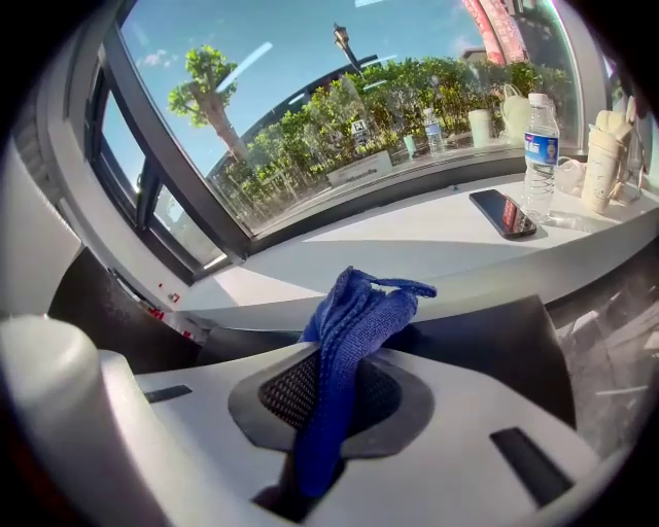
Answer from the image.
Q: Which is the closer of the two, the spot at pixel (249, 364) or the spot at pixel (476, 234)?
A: the spot at pixel (249, 364)
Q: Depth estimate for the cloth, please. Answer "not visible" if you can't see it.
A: approx. 8.8 cm
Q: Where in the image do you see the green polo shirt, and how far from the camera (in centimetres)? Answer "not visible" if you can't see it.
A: not visible
